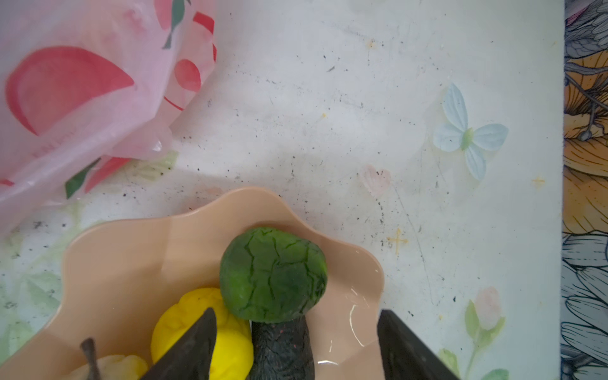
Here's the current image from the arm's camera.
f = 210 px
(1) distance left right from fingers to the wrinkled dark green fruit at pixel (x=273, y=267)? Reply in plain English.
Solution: The arm's lateral step to align the jaws with the wrinkled dark green fruit at pixel (x=273, y=267) is 1.2 cm to the left.
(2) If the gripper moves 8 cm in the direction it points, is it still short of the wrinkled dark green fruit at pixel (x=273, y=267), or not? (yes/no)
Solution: No
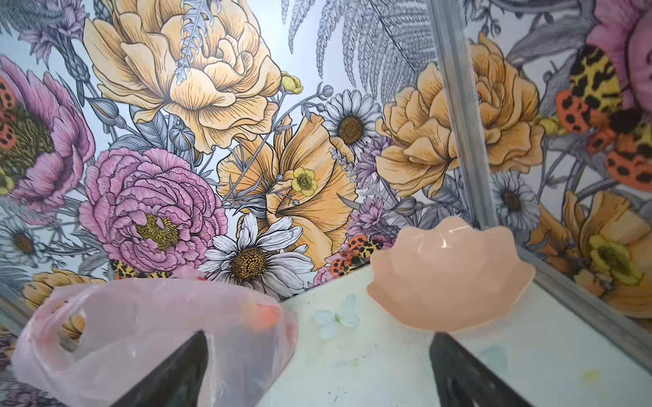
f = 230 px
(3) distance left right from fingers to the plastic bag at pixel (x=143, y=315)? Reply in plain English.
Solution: The arm's lateral step to align the jaws with the plastic bag at pixel (x=143, y=315) is 26.3 cm to the left.
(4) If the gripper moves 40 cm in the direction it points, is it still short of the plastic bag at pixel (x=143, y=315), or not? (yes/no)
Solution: No
